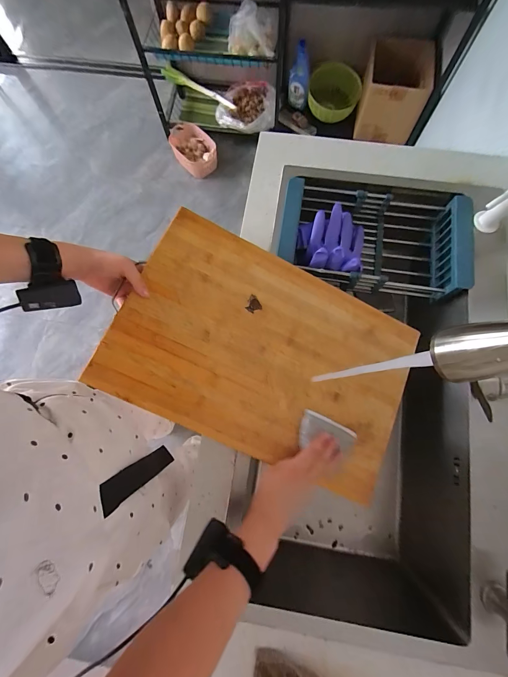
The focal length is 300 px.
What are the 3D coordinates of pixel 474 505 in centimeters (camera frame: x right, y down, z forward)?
(35.3, 26.7, 47.9)

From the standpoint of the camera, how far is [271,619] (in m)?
0.419

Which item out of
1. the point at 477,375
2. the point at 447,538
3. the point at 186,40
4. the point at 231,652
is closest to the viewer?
the point at 477,375

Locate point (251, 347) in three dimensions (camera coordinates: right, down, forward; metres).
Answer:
(-0.004, 0.014, 0.484)

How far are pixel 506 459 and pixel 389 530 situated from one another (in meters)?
0.283

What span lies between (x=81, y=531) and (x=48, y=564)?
0.043m

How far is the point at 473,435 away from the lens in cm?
50.5

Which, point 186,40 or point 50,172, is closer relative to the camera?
point 186,40

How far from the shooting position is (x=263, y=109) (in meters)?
1.426

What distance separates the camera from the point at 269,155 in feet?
1.965

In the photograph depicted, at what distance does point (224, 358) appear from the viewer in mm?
468

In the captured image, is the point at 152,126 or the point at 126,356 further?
the point at 152,126

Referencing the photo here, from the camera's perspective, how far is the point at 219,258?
494 millimetres

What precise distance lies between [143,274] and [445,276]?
1.817ft

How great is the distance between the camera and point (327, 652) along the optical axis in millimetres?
410

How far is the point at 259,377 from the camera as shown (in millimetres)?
479

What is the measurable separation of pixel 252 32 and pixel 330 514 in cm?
159.9

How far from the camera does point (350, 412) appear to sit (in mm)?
494

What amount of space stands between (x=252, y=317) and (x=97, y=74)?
2.016 m

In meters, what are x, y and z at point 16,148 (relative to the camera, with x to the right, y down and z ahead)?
(-1.262, -1.012, 1.592)

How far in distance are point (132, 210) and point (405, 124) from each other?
1.265 m

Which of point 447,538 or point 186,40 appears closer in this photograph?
point 447,538

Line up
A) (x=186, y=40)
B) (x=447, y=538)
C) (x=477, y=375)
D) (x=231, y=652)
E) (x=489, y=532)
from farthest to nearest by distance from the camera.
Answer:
(x=186, y=40), (x=447, y=538), (x=489, y=532), (x=231, y=652), (x=477, y=375)
